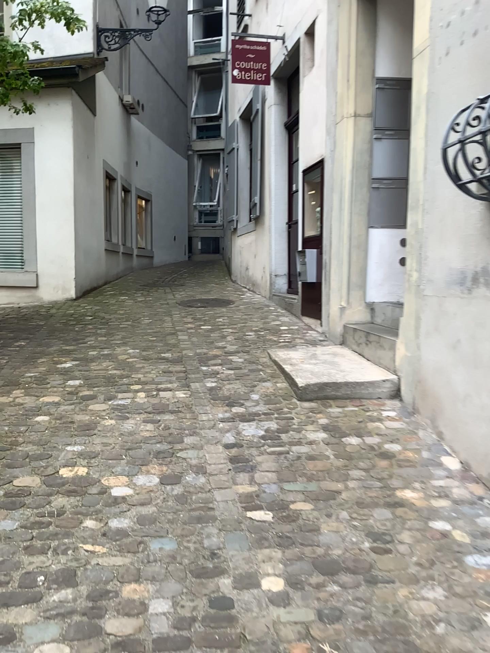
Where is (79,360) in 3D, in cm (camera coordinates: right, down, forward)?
(-127, 31, 418)

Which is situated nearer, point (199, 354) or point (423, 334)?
point (423, 334)

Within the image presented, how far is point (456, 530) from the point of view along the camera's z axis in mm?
2191

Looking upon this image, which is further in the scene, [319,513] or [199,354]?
[199,354]

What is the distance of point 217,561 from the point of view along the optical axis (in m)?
1.97

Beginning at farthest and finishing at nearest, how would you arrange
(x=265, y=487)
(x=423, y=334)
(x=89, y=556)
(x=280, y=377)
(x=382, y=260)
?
(x=382, y=260) > (x=280, y=377) > (x=423, y=334) > (x=265, y=487) > (x=89, y=556)

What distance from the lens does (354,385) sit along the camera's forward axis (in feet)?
11.5

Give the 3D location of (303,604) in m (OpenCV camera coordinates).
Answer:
(0.19, 0.93, 1.77)

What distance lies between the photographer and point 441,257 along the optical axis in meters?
2.92

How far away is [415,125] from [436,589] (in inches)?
95.2

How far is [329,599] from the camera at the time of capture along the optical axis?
5.92 feet

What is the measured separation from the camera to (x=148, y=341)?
474 cm

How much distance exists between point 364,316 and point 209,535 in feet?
9.41

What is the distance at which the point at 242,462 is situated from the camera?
266 cm

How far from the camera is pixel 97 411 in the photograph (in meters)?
3.17

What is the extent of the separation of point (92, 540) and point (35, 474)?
0.56 metres

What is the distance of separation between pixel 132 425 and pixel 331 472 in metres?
1.11

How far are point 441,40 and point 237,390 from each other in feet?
7.66

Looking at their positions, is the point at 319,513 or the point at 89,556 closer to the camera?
the point at 89,556

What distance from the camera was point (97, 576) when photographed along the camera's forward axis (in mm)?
1866

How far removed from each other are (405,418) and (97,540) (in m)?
1.89

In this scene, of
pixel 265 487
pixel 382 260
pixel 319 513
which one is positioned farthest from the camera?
pixel 382 260

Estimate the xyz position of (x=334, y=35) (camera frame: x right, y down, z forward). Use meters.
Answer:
(0.73, -2.30, 4.41)
